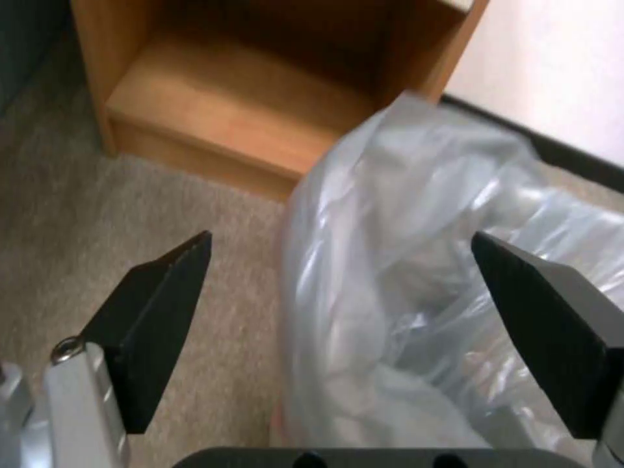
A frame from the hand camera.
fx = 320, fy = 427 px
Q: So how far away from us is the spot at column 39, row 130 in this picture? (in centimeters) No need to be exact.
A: about 42 centimetres
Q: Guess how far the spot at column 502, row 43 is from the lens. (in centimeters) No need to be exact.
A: about 62 centimetres
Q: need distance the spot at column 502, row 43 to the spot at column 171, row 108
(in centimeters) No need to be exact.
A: about 61 centimetres
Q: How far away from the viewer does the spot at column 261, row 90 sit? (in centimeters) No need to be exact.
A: about 49 centimetres
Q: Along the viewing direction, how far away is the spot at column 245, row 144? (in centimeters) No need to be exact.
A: about 43 centimetres
